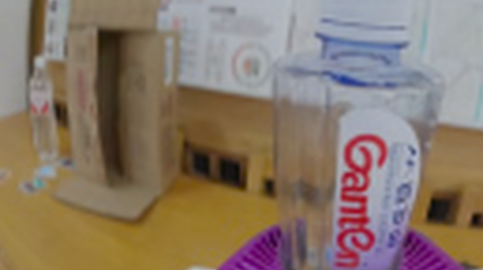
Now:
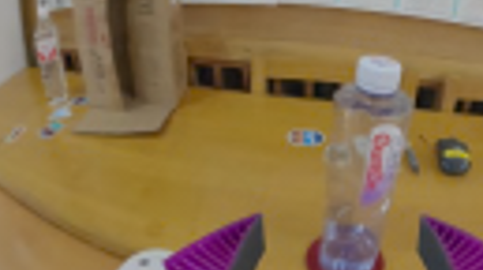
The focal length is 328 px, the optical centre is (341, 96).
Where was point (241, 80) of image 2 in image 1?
[238, 174]
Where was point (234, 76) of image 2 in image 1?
[231, 169]
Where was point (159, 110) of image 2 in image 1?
[142, 195]
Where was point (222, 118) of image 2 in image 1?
[209, 216]
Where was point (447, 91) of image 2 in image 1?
[463, 203]
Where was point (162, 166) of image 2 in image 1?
[134, 260]
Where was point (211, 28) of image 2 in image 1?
[210, 114]
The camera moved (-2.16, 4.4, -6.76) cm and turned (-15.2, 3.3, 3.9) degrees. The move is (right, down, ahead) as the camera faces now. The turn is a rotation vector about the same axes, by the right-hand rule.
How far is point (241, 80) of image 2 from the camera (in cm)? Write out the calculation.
Match in image 1: (238, 174)
Lens distortion: too large to triangulate
Depth ≈ 77.1 cm
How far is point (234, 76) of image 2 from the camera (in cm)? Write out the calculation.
Match in image 1: (231, 169)
Lens distortion: too large to triangulate
Depth ≈ 77.0 cm
